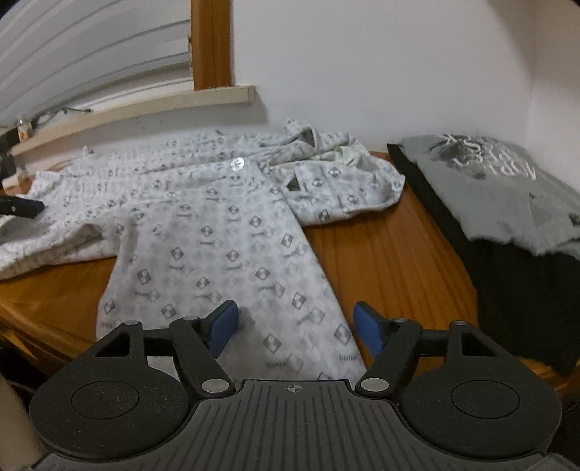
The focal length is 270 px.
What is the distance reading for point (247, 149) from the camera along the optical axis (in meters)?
0.363

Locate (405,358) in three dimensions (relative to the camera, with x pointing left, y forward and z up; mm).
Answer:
(-30, 66, -32)

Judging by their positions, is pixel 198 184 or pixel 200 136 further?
pixel 200 136

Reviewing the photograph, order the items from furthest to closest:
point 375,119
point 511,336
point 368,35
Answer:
1. point 375,119
2. point 368,35
3. point 511,336

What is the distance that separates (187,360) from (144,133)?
1.836 feet

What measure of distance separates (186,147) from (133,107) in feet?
0.517

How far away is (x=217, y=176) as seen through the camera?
313mm

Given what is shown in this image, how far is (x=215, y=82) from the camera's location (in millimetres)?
401

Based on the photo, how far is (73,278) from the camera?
184mm

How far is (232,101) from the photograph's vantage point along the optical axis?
1.312 feet

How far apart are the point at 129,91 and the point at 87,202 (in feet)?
1.267

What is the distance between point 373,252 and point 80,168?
0.563m

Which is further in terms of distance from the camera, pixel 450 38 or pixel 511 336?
pixel 450 38

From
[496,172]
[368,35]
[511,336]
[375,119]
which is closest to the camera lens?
[511,336]

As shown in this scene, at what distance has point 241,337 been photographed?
0.488 ft

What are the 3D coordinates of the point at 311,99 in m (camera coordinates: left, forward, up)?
(-0.026, 0.421, 0.246)

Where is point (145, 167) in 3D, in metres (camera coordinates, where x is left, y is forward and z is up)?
(0.233, 0.362, 0.115)

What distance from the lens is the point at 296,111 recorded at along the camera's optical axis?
436 millimetres

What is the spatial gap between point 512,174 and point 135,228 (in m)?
0.462

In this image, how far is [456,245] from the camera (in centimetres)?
21.7

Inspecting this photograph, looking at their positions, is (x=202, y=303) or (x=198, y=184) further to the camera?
(x=198, y=184)

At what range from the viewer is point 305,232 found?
9.69 inches

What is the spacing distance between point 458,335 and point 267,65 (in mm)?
468
